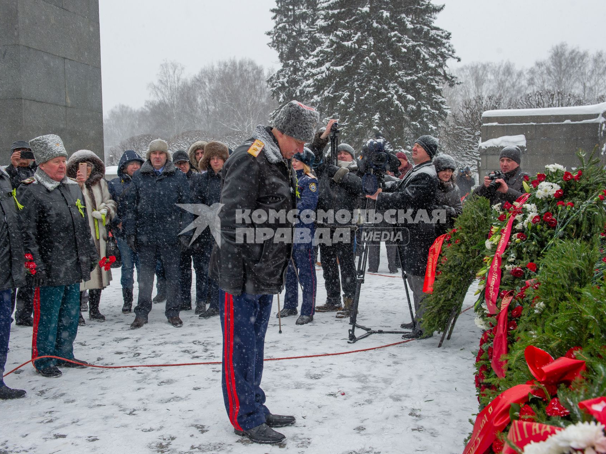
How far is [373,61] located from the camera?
785 inches

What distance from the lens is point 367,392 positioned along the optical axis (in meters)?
3.69

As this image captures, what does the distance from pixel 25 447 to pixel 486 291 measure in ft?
9.96

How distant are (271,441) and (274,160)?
5.50 ft

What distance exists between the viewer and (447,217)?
5180 millimetres

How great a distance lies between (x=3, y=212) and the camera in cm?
379

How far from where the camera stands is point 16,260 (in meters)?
3.81

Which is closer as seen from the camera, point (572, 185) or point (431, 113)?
point (572, 185)

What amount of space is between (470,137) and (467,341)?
921 inches

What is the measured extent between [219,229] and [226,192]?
22 centimetres

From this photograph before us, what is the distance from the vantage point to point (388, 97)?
19989mm

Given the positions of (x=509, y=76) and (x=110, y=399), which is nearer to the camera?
(x=110, y=399)

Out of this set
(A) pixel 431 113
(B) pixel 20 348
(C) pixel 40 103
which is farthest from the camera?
(A) pixel 431 113

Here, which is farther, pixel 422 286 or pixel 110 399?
pixel 422 286

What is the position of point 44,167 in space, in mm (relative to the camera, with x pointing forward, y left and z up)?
(4287, 2236, 511)

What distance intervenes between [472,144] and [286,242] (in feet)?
83.0

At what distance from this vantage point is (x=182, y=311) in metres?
6.60

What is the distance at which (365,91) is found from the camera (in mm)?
20188

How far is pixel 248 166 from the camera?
9.54 ft

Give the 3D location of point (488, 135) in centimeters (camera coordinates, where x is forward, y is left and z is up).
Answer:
(1381, -523, 259)

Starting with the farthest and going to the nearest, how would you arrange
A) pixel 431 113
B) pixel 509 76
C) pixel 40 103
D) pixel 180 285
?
pixel 509 76 → pixel 431 113 → pixel 40 103 → pixel 180 285

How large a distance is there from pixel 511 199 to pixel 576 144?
898 cm

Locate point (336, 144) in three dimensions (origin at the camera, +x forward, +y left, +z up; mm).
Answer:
(5624, -383, 944)
